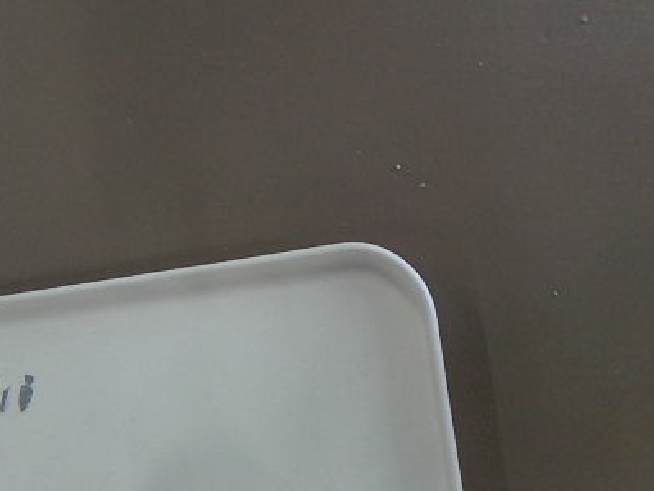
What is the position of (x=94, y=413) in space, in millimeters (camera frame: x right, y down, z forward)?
(-105, 76, 350)

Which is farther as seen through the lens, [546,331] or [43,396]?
[43,396]

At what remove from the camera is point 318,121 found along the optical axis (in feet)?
1.081

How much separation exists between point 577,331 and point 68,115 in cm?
25.0

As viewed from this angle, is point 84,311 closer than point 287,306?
No

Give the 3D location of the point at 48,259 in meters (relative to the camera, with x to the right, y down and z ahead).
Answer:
(-0.130, 0.006, 0.361)

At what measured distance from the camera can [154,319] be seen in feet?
1.130

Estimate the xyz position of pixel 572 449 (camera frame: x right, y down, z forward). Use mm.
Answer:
(97, 80, 296)

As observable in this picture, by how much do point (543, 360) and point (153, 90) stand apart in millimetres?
210

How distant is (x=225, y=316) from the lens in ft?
1.101

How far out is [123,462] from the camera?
34.5 cm

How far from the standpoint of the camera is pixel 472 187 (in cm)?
31.1

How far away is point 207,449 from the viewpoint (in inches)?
13.19

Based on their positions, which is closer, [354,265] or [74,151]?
[354,265]

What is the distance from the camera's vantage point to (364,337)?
0.318 metres

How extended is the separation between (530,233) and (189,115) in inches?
6.31

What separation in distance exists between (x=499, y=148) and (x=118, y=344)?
190 millimetres

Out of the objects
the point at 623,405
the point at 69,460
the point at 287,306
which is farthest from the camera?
the point at 69,460

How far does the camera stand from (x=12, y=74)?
371 mm

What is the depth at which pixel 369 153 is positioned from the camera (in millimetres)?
323

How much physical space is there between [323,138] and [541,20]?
4.07 inches

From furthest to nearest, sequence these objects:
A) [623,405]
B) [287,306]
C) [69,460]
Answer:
[69,460], [287,306], [623,405]

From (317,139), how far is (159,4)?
0.101 meters
